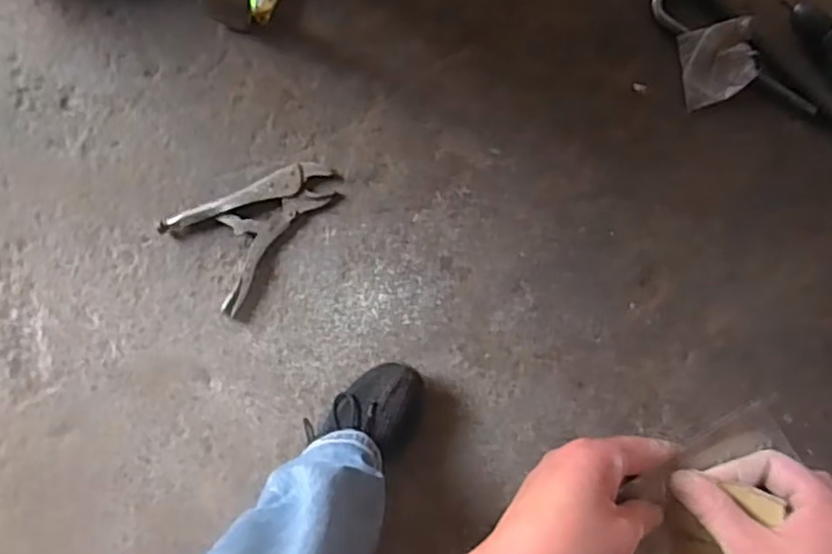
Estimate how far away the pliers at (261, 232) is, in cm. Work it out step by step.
Opposite edges: (157, 230), (339, 175)
Actual span across the line of sight ~ 22.8 cm
Span in pixels = sqrt((339 - 157)**2 + (230 - 175)**2) = 190 px
Focal length ~ 670 px
Distance = focal length * actual span / span in pixels = 670 * 22.8 / 190 = 80.4 cm
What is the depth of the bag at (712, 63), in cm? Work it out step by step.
Opposite edges: (714, 23), (725, 100)
Actual span across the line of sight ~ 9.4 cm
Span in pixels = sqrt((725 - 714)**2 + (100 - 23)**2) = 78 px
Distance = focal length * actual span / span in pixels = 670 * 9.4 / 78 = 80.7 cm
